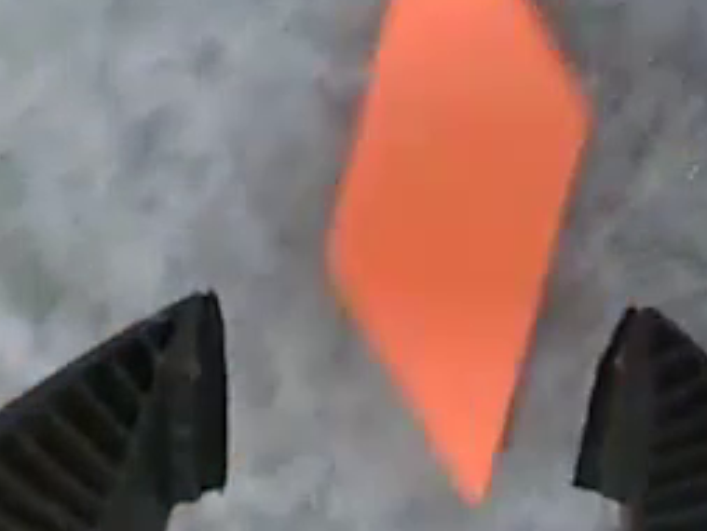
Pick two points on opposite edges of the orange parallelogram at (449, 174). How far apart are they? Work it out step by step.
Physical size: about 2.6 cm
Opposite edges: (354, 149), (568, 205)
Size in the image = sqrt((568 - 354)^2 + (205 - 149)^2) = 221 px
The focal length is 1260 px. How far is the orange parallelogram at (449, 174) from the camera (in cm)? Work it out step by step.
Depth = focal length * physical size / size in the image = 1260 * 2.6 / 221 = 14.8 cm
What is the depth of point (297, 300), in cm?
15.5
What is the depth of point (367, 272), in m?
0.147
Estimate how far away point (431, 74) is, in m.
0.145
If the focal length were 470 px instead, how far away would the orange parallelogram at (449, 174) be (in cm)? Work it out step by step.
Depth = focal length * physical size / size in the image = 470 * 2.6 / 221 = 5.5 cm
